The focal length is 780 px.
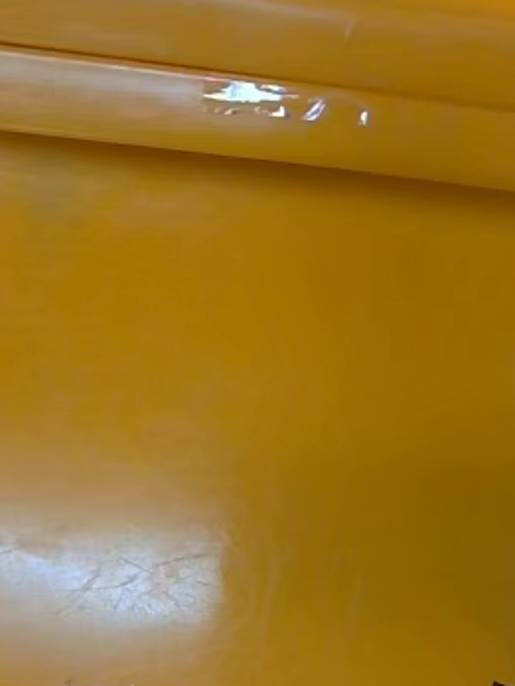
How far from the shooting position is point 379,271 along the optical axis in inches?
8.65

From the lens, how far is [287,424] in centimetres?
23.7

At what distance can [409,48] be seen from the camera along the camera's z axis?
5.53 inches

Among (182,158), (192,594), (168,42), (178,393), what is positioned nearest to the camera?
(168,42)

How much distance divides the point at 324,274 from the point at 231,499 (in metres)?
0.08

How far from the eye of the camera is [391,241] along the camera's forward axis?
21.6 centimetres

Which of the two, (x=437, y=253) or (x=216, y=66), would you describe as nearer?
(x=216, y=66)

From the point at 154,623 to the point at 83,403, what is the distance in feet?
0.27

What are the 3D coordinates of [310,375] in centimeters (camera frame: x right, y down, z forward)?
(1.6, 1.0, 23.1)

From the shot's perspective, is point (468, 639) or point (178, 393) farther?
point (468, 639)

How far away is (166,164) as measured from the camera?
0.21 metres

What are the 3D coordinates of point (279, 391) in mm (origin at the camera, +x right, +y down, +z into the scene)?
(7, 15, 234)

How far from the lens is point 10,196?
217 mm

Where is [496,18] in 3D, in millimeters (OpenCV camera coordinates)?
(62, -84, 196)

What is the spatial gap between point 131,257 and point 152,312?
0.67 inches

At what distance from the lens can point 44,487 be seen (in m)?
0.25

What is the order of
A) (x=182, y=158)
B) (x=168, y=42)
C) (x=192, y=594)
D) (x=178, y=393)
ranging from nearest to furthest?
(x=168, y=42) < (x=182, y=158) < (x=178, y=393) < (x=192, y=594)

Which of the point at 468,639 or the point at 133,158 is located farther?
the point at 468,639

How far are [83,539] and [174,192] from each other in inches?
4.59

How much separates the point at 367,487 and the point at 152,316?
0.282 feet

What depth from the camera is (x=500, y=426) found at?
235 millimetres

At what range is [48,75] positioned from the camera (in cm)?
14.6
